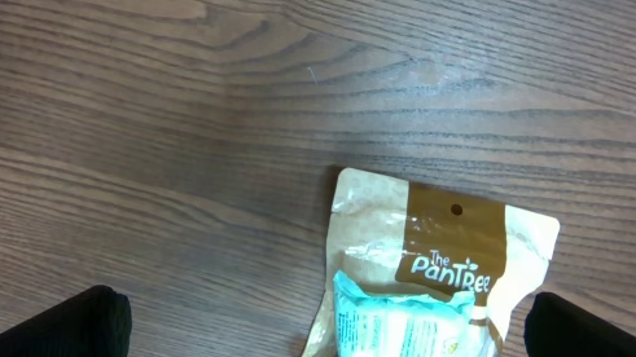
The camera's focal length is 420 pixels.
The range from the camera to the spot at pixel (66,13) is twenty-six centimetres.
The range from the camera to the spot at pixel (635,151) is twenty-seven centimetres.
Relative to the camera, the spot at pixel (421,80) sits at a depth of twenty-six centimetres.
